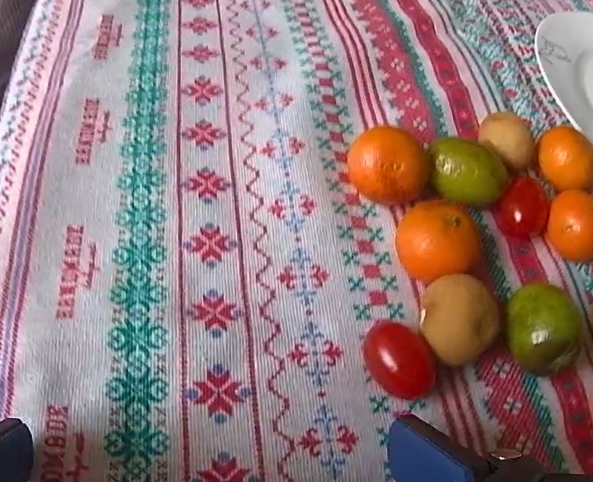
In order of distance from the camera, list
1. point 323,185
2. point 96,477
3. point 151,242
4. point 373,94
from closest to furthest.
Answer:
point 96,477, point 151,242, point 323,185, point 373,94

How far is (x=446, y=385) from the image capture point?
0.583ft

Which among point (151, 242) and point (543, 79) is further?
point (543, 79)

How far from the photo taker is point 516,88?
28.1 cm

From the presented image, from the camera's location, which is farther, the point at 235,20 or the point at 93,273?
the point at 235,20

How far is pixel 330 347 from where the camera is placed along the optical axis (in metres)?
0.181

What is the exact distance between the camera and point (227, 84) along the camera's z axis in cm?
25.1

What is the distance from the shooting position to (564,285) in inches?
8.29

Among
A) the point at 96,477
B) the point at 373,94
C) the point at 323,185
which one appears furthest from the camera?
the point at 373,94

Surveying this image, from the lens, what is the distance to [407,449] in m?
0.127

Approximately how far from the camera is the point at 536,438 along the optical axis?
169mm

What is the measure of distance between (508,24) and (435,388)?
0.818 feet

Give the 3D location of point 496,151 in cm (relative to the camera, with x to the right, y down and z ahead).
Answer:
(8.9, -4.0, 23.2)

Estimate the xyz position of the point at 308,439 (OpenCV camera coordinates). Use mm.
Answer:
(5, 59, 159)

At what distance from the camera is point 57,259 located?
0.607 ft

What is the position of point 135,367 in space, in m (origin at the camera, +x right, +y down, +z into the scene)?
(-0.050, 0.039, 0.165)

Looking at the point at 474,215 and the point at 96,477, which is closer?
the point at 96,477

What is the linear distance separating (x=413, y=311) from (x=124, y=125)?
14.1 cm

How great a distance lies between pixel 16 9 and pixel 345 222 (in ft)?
1.355

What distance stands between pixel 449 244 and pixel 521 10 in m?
0.236

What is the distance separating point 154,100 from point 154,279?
94mm

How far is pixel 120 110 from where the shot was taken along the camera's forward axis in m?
0.233

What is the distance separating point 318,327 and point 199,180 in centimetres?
7.6
